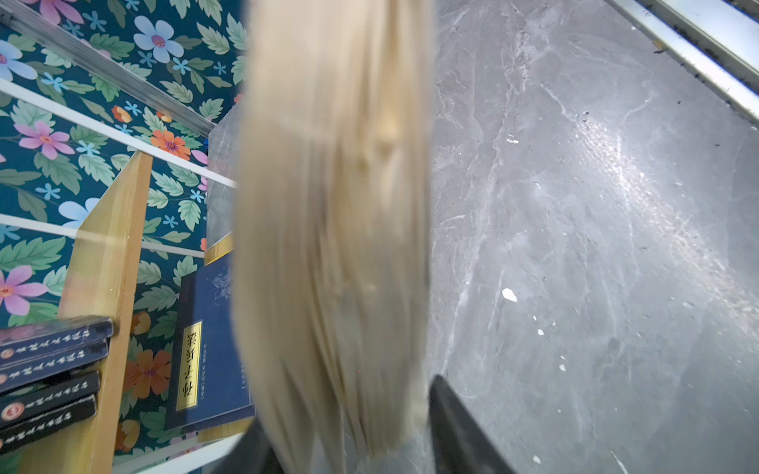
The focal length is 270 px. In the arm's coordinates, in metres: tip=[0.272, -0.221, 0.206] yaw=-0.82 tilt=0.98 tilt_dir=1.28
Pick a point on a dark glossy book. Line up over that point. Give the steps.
Dark glossy book: pixel (61, 417)
Going straight down, the gripper lands at: (489, 356)
Error right in the picture ~ -0.212 m
Error up in the picture ~ -0.028 m
Picture right, in the arm's axes = (cos(yaw), sin(yaw)) = (cos(-0.82), sin(-0.82)) = (0.682, -0.731)
Picture up, in the arm's axes = (-sin(yaw), cos(yaw)) = (0.731, 0.682)
Move = error right * picture right + error up * picture up = -0.212 * (0.682, -0.731) + (-0.028) * (0.731, 0.682) = (-0.165, 0.136) m
Goal = tip + move = (0.272, -0.221) + (-0.165, 0.136) = (0.107, -0.085) m
Distance to move = sqrt((-0.165)**2 + 0.136**2) = 0.214 m
Lined up to begin with (within 0.02 m)? 0.214 >= 0.02, so no
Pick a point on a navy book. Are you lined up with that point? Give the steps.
Navy book: pixel (209, 395)
Going straight down, the gripper lands at: (489, 356)
Error right in the picture ~ -0.278 m
Error up in the picture ~ -0.040 m
Picture right, in the arm's axes = (cos(yaw), sin(yaw)) = (cos(-0.82), sin(-0.82)) = (0.682, -0.731)
Picture up, in the arm's axes = (-sin(yaw), cos(yaw)) = (0.731, 0.682)
Move = error right * picture right + error up * picture up = -0.278 * (0.682, -0.731) + (-0.040) * (0.731, 0.682) = (-0.219, 0.176) m
Goal = tip + move = (0.272, -0.221) + (-0.219, 0.176) = (0.053, -0.045) m
Distance to move = sqrt((-0.219)**2 + 0.176**2) = 0.281 m
Lined up (within 0.02 m)? 0.281 >= 0.02, so no
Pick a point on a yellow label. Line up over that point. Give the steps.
Yellow label: pixel (191, 341)
Going straight down, the gripper lands at: (489, 356)
Error right in the picture ~ -0.330 m
Error up in the picture ~ 0.014 m
Picture right, in the arm's axes = (cos(yaw), sin(yaw)) = (cos(-0.82), sin(-0.82)) = (0.682, -0.731)
Picture up, in the arm's axes = (-sin(yaw), cos(yaw)) = (0.731, 0.682)
Move = error right * picture right + error up * picture up = -0.330 * (0.682, -0.731) + 0.014 * (0.731, 0.682) = (-0.215, 0.251) m
Goal = tip + move = (0.272, -0.221) + (-0.215, 0.251) = (0.057, 0.030) m
Distance to move = sqrt((-0.215)**2 + 0.251**2) = 0.330 m
Lined up to begin with (within 0.02 m)? 0.330 >= 0.02, so no
